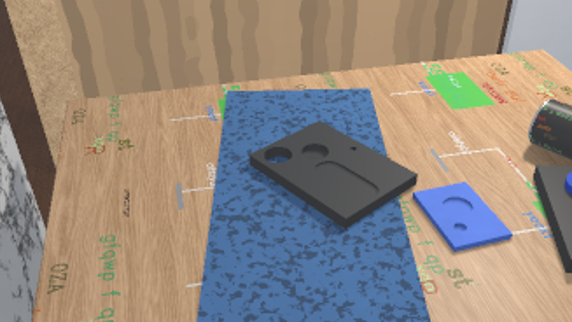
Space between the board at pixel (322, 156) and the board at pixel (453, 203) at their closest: 1.4 cm
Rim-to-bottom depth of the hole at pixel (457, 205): 0.5 cm
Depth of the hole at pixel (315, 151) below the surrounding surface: 1.1 cm
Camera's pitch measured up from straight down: 55 degrees
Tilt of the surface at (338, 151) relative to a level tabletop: 1 degree
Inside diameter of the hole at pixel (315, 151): 4.2 cm
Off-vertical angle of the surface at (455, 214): 83 degrees
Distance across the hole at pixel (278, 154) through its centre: 4.3 cm
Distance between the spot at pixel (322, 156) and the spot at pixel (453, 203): 20.8 cm
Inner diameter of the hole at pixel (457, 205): 4.0 cm
